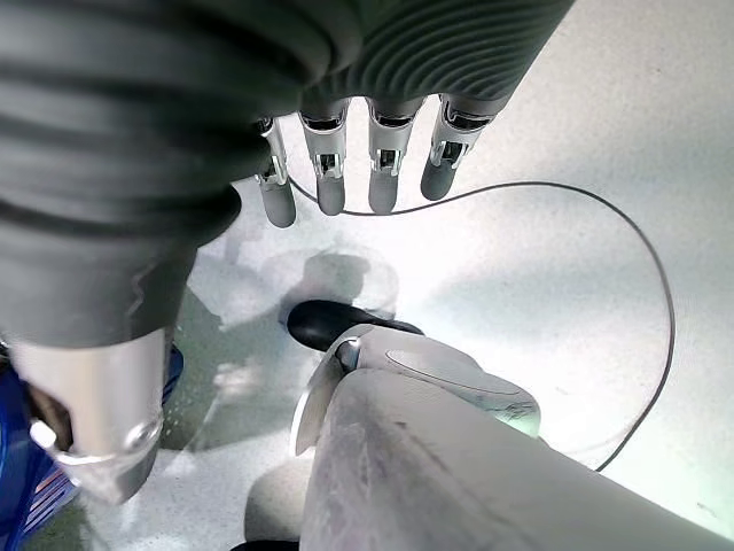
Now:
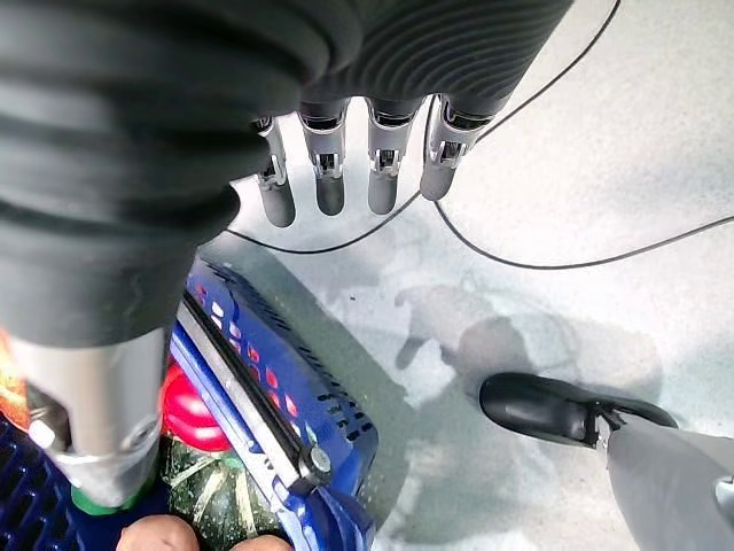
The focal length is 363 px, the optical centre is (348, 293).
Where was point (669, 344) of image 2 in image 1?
[437, 285]
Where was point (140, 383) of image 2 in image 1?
on the gripper
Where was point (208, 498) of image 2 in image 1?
out of view
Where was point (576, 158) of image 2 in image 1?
hidden
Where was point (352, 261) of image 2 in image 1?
hidden
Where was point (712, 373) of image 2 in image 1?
[462, 308]
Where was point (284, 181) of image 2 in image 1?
on the gripper
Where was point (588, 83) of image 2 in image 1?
hidden
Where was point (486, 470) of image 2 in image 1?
[289, 387]
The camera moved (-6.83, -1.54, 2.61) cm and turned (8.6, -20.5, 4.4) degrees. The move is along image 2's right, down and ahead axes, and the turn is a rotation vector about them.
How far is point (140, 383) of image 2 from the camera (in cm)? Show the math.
Same point in image 1: it moves with the camera, so can't triangulate
Depth ~ 5.7 cm
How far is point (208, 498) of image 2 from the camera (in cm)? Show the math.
Same point in image 1: out of view, so can't triangulate
Depth ~ 38.8 cm
